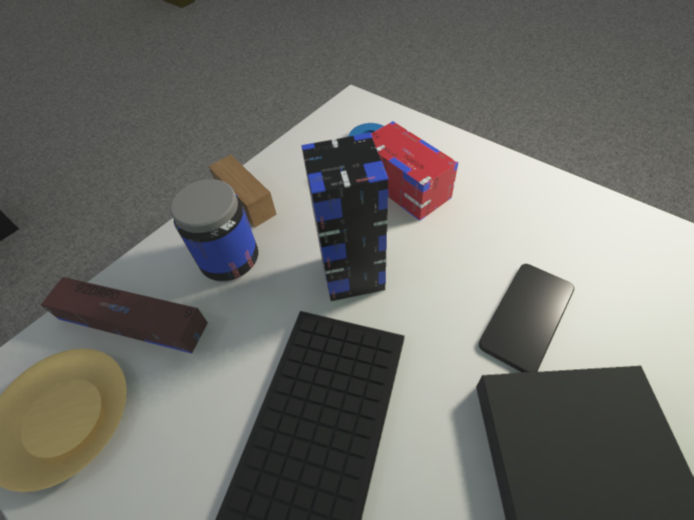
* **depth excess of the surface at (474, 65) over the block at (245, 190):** 57.6in.
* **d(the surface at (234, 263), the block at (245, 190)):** 4.7in.
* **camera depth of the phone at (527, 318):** 19.8in.
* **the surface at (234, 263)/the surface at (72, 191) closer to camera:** The surface at (234, 263).
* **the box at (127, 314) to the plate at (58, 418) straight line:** 5.1in.
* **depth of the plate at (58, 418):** 18.5in.
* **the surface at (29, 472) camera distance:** 17.0in.
